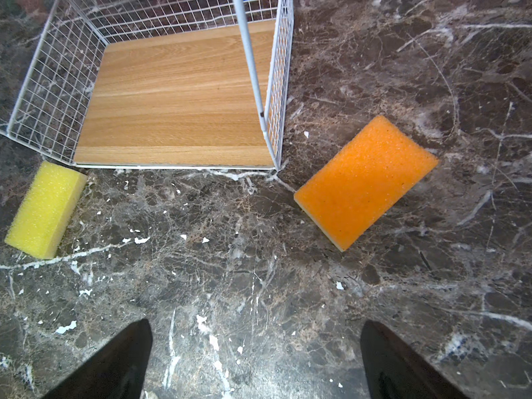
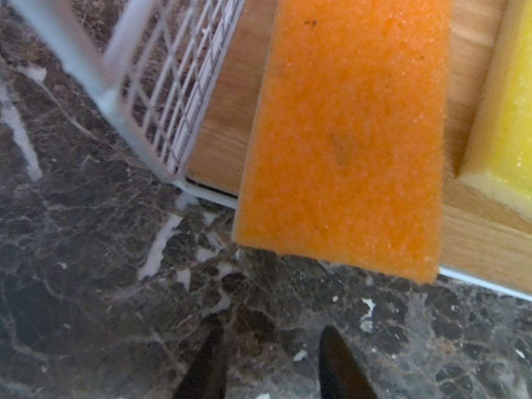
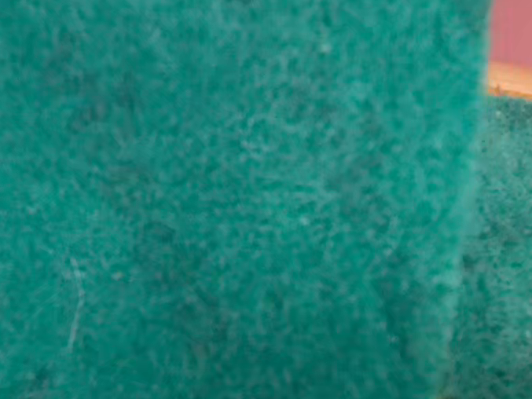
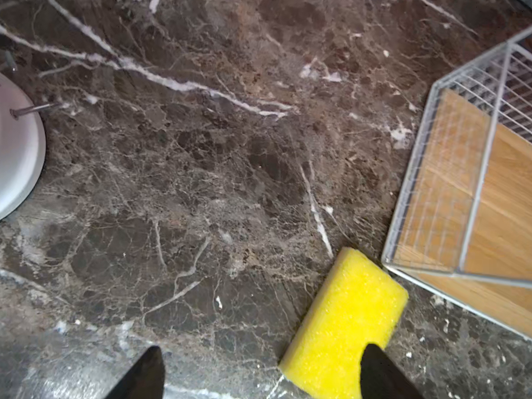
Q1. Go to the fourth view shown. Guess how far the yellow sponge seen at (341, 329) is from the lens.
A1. It's about 25.9 cm away.

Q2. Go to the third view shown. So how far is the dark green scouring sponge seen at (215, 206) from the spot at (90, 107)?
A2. Best guess: 1.9 cm.

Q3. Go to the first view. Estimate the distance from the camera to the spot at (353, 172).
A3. It's roughly 22.6 cm from the lens.

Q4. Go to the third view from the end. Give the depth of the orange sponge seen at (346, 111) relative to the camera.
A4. Its depth is about 10.9 cm.

